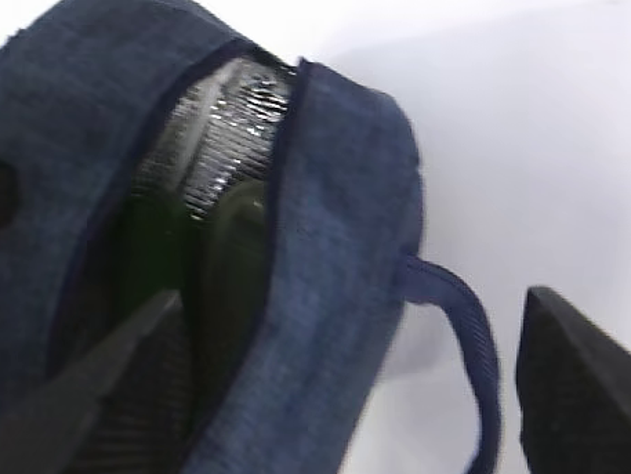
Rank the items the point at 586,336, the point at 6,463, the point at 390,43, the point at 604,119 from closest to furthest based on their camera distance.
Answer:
the point at 6,463 → the point at 586,336 → the point at 604,119 → the point at 390,43

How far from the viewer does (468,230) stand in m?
0.38

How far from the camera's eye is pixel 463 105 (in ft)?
1.29

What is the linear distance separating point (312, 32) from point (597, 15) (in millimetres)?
199

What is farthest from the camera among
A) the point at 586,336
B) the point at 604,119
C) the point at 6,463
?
the point at 604,119

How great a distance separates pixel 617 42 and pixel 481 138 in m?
0.09

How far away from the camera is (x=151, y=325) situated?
0.10 meters

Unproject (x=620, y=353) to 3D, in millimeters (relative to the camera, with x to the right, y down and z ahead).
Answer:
(42, 16, 92)

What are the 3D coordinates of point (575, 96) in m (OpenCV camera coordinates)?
(0.140, -0.076, 0.354)

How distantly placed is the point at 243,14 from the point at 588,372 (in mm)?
482

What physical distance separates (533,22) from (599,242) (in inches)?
5.16

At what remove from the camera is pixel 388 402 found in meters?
0.40

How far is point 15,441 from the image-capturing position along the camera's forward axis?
0.254ft

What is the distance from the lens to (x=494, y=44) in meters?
0.39

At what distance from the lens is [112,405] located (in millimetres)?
88

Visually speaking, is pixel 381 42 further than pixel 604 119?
Yes

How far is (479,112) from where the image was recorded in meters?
0.39

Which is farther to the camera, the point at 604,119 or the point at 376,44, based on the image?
the point at 376,44

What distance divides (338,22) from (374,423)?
26.5 centimetres

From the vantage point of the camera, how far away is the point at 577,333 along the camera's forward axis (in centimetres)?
9.9

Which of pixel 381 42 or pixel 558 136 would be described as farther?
pixel 381 42

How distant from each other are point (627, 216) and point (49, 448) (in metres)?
0.32

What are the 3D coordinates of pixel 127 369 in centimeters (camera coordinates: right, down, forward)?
(-2.5, 1.8, 9.4)
